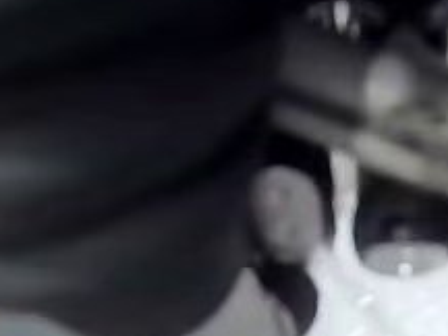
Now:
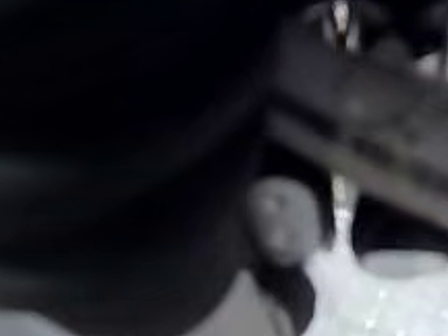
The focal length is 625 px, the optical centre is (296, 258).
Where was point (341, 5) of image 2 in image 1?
on the gripper
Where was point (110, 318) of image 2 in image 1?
on the gripper
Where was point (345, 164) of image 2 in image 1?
on the gripper
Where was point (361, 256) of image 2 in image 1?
on the gripper
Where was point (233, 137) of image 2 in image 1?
on the gripper
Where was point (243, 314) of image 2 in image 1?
on the gripper
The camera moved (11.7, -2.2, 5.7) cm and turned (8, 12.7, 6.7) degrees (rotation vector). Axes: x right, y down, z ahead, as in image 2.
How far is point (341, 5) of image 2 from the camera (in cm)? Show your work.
Match in image 1: it moves with the camera, so can't triangulate
Estimated depth ≈ 8.8 cm
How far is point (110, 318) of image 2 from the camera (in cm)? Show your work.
Match in image 1: it moves with the camera, so can't triangulate
Estimated depth ≈ 7.6 cm
